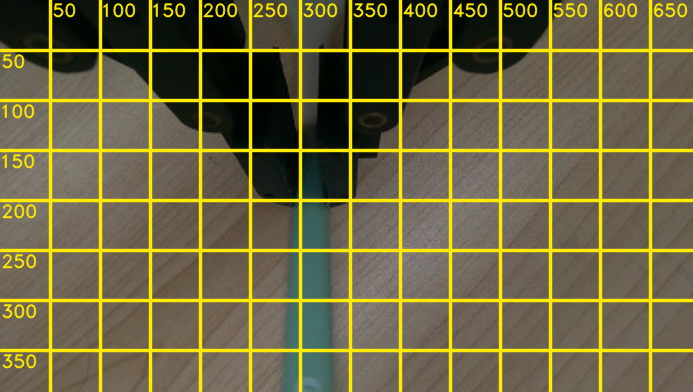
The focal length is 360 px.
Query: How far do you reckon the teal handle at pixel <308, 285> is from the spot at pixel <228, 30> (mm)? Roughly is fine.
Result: distance from the teal handle at pixel <308, 285> to the spot at pixel <228, 30> is roughly 61 millimetres
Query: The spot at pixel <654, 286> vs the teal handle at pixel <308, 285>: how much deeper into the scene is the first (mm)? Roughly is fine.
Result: The spot at pixel <654, 286> sits deeper in the scene than the teal handle at pixel <308, 285>, by 21 millimetres.
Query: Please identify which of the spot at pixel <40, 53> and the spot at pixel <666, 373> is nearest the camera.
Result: In this photo, of the spot at pixel <40, 53> and the spot at pixel <666, 373>, the one closer to the camera is the spot at pixel <40, 53>.
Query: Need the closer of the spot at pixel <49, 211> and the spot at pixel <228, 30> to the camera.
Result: Looking at the spot at pixel <49, 211> and the spot at pixel <228, 30>, the camera sits closer to the spot at pixel <228, 30>.
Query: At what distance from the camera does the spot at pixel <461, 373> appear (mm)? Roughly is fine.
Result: Measured from the camera, the spot at pixel <461, 373> is 107 millimetres away.
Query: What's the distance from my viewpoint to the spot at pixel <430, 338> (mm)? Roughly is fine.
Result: The range from the camera to the spot at pixel <430, 338> is 108 millimetres.
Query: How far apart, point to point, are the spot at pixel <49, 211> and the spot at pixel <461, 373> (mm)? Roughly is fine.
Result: The spot at pixel <461, 373> lies at a distance from the spot at pixel <49, 211> of about 136 millimetres.
